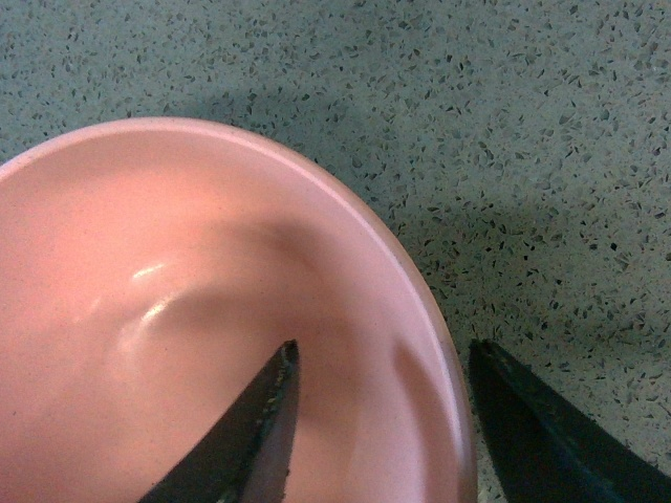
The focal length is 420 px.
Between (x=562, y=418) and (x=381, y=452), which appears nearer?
(x=562, y=418)

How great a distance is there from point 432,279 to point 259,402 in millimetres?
74

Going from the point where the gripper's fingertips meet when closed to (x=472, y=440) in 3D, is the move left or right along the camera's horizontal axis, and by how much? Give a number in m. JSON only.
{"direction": "right", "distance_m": 0.018}

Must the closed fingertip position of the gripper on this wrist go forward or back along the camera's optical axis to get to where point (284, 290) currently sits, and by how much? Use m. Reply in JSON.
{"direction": "forward", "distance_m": 0.027}

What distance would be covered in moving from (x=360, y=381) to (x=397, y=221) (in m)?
0.053

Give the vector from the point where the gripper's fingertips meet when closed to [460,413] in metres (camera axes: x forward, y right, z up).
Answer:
(-0.023, 0.016, -0.007)

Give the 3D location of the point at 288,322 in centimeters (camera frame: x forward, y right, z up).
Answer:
(12.9, -1.4, -2.0)

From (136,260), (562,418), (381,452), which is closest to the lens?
(562,418)

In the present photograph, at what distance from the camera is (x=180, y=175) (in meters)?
0.104

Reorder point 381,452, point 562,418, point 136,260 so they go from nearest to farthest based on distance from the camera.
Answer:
point 562,418
point 381,452
point 136,260

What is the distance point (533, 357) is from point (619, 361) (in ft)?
0.080

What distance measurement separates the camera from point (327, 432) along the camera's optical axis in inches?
4.84

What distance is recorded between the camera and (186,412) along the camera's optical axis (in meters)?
0.135

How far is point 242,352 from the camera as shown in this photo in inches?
5.23

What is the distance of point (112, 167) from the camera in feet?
0.324

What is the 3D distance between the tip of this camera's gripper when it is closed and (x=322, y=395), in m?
0.032

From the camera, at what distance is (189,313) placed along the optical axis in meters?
0.136

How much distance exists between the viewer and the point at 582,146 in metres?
0.129

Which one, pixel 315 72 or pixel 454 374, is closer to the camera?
pixel 454 374

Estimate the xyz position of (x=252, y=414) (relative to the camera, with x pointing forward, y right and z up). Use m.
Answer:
(0.073, -0.015, -0.028)

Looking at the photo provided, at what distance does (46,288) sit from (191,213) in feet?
0.156

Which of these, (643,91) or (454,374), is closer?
(454,374)

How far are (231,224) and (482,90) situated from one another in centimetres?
9.2

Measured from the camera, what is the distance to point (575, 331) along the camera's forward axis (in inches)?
4.90

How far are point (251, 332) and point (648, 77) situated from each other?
147 millimetres

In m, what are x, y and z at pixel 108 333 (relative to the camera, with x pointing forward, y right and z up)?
(0.134, -0.074, -0.025)

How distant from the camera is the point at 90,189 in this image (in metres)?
0.104
